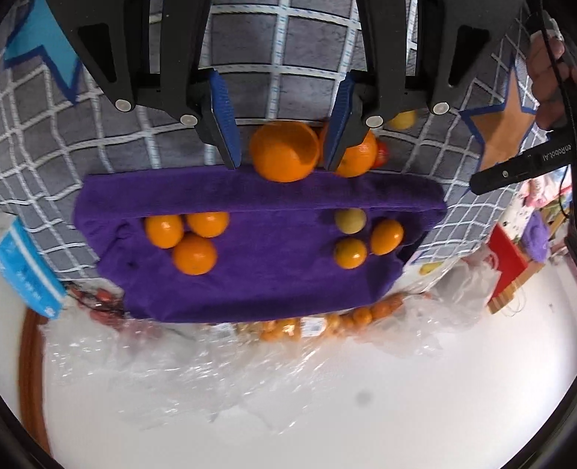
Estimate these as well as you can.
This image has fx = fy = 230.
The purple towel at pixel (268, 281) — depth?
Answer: Approximately 0.284m.
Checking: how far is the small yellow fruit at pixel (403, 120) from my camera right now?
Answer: Approximately 0.132m.
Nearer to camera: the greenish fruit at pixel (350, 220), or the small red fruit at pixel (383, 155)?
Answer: The small red fruit.
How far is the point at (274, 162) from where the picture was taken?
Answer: Approximately 0.125m.
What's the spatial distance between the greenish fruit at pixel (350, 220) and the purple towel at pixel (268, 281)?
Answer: Approximately 0.140m.
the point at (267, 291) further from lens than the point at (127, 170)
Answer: Yes.
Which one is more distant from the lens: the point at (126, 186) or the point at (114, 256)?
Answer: The point at (114, 256).
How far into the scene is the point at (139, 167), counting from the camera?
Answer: Approximately 0.140m.
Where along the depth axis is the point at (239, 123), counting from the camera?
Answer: Approximately 0.136m.
